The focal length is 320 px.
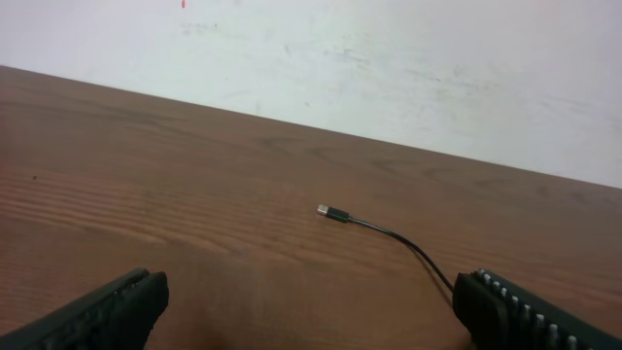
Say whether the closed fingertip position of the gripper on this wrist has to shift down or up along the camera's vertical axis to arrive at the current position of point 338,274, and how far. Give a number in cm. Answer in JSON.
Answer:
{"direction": "down", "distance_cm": 6.7}

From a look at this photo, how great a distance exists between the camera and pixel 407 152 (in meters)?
0.618

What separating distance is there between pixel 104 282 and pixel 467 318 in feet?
0.915

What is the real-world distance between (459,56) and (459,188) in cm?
23.3

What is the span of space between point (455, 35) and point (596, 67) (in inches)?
10.94

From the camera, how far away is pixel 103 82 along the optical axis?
57.1 centimetres

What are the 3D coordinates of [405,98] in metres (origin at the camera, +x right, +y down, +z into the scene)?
(0.174, -0.145, 0.594)

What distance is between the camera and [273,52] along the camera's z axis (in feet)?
1.807

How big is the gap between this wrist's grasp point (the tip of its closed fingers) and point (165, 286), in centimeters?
4.4

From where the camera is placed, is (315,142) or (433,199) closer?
(433,199)

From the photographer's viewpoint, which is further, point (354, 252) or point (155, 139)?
point (155, 139)

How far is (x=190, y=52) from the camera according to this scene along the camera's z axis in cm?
54.7

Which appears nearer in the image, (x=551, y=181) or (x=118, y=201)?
(x=118, y=201)

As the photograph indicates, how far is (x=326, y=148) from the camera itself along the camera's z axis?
55.7 cm

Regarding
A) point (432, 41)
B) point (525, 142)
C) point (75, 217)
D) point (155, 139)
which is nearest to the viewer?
point (75, 217)

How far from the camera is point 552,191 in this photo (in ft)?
2.016

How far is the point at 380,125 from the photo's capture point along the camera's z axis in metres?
0.622

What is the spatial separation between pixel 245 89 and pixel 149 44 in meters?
0.177

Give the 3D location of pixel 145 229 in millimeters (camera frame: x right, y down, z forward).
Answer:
(-168, 54, 314)

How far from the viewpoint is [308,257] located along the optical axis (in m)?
0.331

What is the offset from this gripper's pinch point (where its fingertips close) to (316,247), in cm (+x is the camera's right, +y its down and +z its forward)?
(0.4, 4.5, 25.1)

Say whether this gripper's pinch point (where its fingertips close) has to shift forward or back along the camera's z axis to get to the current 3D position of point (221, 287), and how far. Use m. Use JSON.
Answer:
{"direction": "forward", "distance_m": 0.183}

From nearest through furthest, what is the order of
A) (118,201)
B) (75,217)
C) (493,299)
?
(493,299), (75,217), (118,201)

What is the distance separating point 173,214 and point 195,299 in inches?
4.44

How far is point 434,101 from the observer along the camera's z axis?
598 millimetres

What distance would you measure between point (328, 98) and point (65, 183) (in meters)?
0.420

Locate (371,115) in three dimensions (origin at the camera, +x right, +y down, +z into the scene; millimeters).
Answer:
(113, -116, 610)
